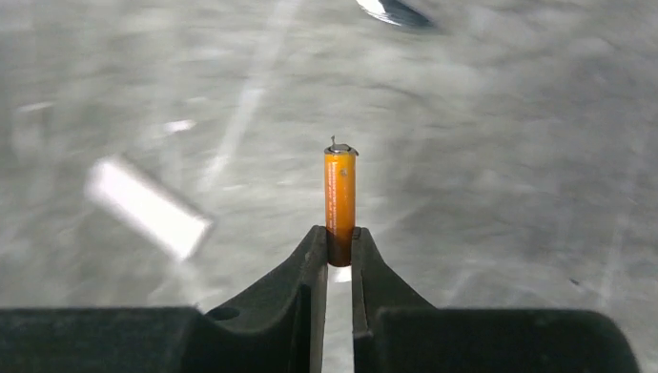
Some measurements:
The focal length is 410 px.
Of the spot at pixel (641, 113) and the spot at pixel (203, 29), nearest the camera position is the spot at pixel (641, 113).
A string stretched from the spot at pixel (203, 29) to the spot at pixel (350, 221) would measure 11 centimeters.
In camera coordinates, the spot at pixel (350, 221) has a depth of 14 centimeters.
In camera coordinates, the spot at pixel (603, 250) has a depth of 17 centimeters.
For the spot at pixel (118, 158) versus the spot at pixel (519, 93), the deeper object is the spot at pixel (118, 158).
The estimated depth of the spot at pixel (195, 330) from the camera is 3 centimeters.
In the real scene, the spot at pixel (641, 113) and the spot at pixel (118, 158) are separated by 24 centimeters, point to point.
